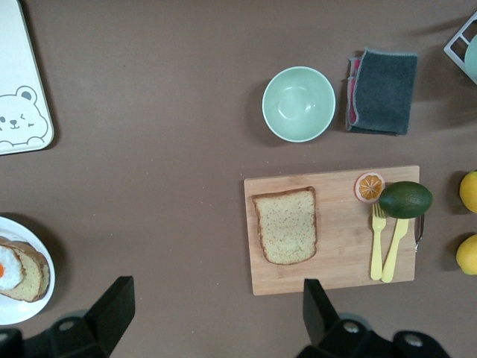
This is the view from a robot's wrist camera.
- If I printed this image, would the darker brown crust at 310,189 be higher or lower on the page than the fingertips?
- higher
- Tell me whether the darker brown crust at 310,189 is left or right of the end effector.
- right
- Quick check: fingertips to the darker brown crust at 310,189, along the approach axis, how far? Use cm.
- about 37 cm
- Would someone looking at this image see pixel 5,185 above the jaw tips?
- yes
